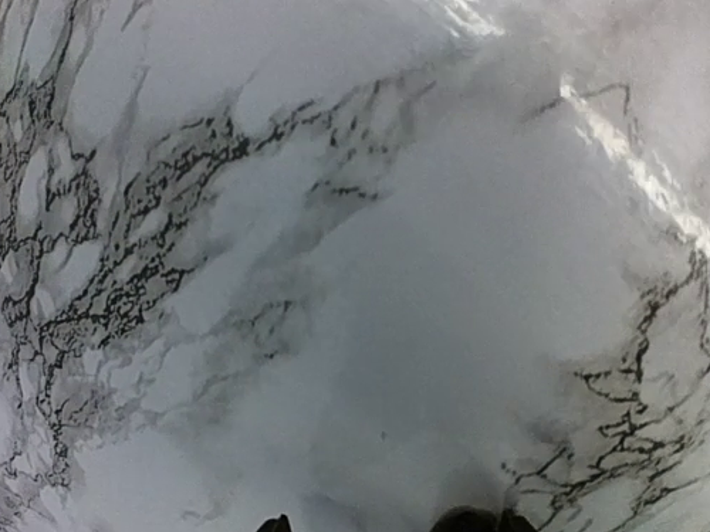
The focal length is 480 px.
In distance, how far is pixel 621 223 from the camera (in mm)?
64

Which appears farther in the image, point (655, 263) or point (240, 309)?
point (240, 309)

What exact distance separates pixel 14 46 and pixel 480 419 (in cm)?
13.1

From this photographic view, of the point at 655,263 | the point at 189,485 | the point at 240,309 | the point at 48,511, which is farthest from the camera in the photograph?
the point at 48,511

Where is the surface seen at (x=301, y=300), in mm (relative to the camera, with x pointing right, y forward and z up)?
(-9, 85, -6)

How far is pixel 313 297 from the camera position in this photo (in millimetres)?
84

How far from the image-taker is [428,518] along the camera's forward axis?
0.09 meters

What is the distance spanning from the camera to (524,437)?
0.08 m

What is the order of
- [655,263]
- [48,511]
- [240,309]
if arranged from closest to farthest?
[655,263], [240,309], [48,511]

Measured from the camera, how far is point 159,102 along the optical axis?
0.08 metres

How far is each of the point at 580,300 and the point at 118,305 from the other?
94mm

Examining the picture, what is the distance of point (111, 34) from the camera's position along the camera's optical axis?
0.258 feet

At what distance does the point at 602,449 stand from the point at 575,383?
0.65 inches

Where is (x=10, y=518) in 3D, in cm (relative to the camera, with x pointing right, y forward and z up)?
(-18.0, 17.9, -12.5)

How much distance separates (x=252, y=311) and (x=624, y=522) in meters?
0.09

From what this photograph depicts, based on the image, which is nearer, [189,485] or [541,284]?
[541,284]

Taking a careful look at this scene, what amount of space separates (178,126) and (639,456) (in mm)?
106

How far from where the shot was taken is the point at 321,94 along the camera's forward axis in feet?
0.24

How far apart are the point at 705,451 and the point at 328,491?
81 mm

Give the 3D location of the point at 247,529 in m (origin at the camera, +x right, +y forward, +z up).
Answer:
(-0.030, 0.113, -0.070)

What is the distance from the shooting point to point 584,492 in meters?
0.08

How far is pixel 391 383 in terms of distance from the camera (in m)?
0.09
